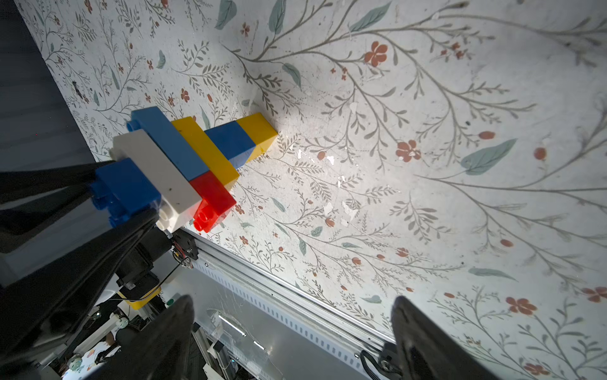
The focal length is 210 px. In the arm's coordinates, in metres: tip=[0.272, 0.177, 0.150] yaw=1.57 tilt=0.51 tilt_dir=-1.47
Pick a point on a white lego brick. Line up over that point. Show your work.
White lego brick: pixel (133, 144)
Where the gripper would land: (369, 173)
Gap right in the picture ≈ -0.112 m
Gap up in the picture ≈ 0.050 m
Picture right, in the arm's axes = (cos(yaw), sin(yaw)) = (cos(1.57), sin(1.57)) = (0.001, 1.000)
Picture up, in the arm's axes = (-sin(yaw), cos(yaw)) = (-1.000, 0.001)
Move = gap right × picture right + gap up × picture up = -0.112 × (0.001, 1.000) + 0.050 × (-1.000, 0.001) = (-0.050, -0.112) m
New position = tip + move = (0.272, 0.177) + (-0.050, -0.112) = (0.222, 0.065) m
Length of the move = √((-0.050)² + (-0.112)²) = 0.123 m
Lined up already (within 0.02 m)? 0.123 ≥ 0.02, so no
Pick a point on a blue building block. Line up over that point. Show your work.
Blue building block: pixel (148, 119)
Where the gripper would land: (369, 173)
Gap right in the picture ≈ -0.121 m
Gap up in the picture ≈ 0.059 m
Picture right, in the arm's axes = (cos(yaw), sin(yaw)) = (cos(1.57), sin(1.57)) = (0.001, 1.000)
Picture up, in the arm's axes = (-sin(yaw), cos(yaw)) = (-1.000, 0.001)
Move = gap right × picture right + gap up × picture up = -0.121 × (0.001, 1.000) + 0.059 × (-1.000, 0.001) = (-0.059, -0.121) m
New position = tip + move = (0.272, 0.177) + (-0.059, -0.121) = (0.213, 0.056) m
Length of the move = √((-0.059)² + (-0.121)²) = 0.135 m
Lined up already (within 0.02 m)? 0.135 ≥ 0.02, so no
